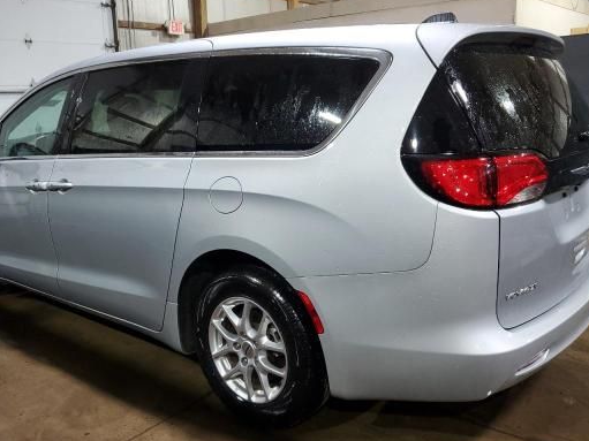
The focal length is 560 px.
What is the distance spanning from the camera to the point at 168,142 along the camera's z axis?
97.8 inches

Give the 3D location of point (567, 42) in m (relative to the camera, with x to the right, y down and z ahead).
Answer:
(2.57, -1.68, 5.39)

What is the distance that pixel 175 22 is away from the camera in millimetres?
10673

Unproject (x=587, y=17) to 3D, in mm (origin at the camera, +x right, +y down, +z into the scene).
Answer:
(5076, -3522, 9948)

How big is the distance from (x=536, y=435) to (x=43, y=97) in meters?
3.12

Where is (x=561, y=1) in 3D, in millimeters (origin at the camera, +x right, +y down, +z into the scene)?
(3975, -3260, 8512)

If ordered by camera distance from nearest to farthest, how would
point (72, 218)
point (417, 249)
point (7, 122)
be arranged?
point (417, 249)
point (72, 218)
point (7, 122)

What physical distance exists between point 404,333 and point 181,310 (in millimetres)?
1038

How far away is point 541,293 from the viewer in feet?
6.51

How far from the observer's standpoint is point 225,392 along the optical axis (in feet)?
7.89

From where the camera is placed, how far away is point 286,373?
2170mm

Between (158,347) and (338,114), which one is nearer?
(338,114)

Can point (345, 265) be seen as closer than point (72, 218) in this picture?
Yes

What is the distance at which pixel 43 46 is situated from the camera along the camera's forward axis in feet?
24.2

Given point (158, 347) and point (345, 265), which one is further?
point (158, 347)

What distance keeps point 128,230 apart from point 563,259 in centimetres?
181

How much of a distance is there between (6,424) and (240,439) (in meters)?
1.07

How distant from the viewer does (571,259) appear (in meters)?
2.13

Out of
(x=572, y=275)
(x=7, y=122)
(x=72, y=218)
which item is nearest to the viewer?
(x=572, y=275)

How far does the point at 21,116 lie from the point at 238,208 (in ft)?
6.66

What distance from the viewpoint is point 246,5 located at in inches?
500

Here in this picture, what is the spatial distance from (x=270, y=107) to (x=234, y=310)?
0.83m

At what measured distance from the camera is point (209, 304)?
235cm
